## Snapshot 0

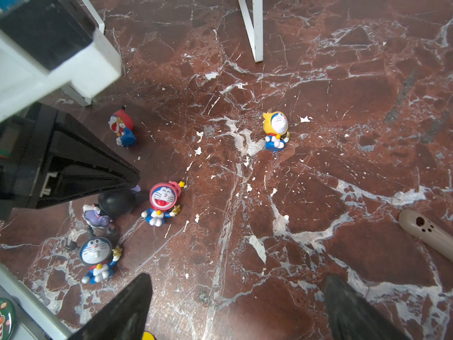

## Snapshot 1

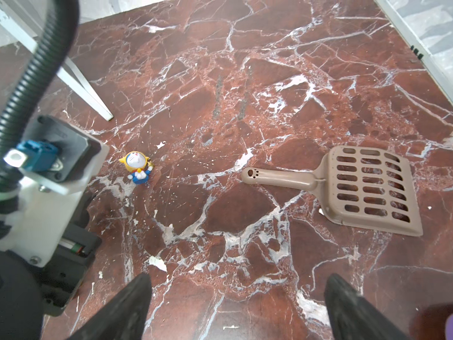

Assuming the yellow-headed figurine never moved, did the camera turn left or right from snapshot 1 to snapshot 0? Left
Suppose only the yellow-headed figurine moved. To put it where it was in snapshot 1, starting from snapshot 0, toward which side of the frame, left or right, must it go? Left
